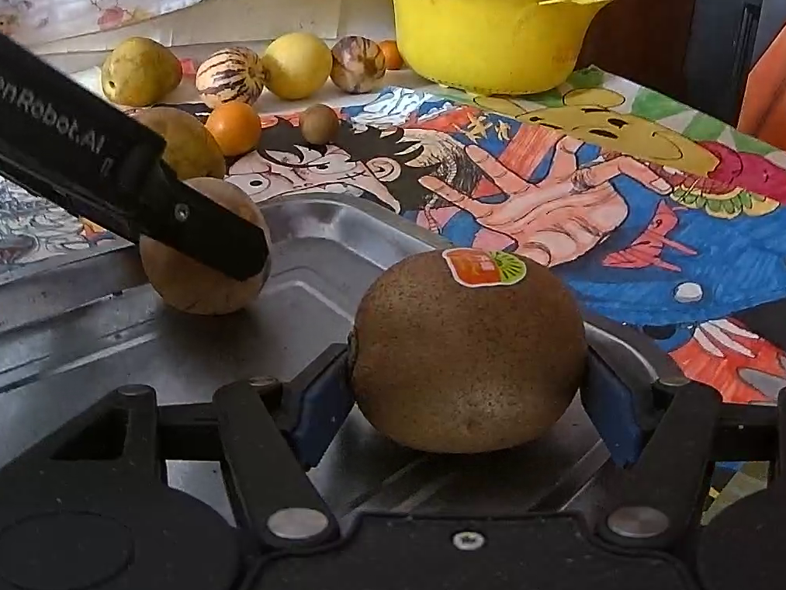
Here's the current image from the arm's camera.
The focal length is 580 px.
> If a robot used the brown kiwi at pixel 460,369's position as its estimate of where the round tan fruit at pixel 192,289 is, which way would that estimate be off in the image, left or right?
right
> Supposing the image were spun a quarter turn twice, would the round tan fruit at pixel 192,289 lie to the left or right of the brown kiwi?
right
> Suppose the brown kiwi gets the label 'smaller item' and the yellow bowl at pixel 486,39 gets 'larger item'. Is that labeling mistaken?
no
